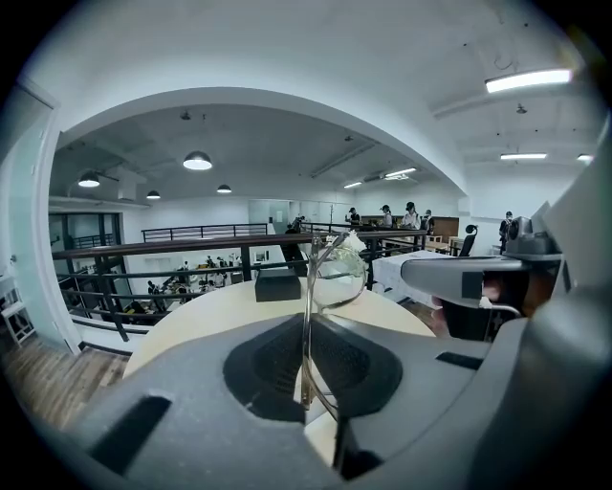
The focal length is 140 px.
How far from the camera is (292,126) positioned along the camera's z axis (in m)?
2.678

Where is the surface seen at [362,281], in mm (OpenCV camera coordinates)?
(235, 158, 558)

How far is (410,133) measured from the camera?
1.319 m

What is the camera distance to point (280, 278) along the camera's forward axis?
2.191 ft

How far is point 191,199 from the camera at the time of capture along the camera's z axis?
4162 mm

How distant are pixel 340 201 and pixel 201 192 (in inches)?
219.52

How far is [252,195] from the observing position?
4.965 metres

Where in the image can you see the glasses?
(339,276)

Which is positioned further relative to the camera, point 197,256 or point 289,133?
point 197,256

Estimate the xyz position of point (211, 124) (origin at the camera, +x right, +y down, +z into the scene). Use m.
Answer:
(-1.934, -2.452, 2.168)

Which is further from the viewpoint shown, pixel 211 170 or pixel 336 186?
pixel 336 186

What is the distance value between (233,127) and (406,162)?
16.348 feet

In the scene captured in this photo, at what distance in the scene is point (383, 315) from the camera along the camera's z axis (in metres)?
0.495

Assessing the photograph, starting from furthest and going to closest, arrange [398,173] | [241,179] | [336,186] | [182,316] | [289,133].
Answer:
[336,186] → [241,179] → [398,173] → [289,133] → [182,316]

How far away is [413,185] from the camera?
4.218 metres

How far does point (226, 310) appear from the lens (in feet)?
1.631

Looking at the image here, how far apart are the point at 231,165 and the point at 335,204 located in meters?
4.385

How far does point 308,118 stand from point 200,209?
4464 millimetres
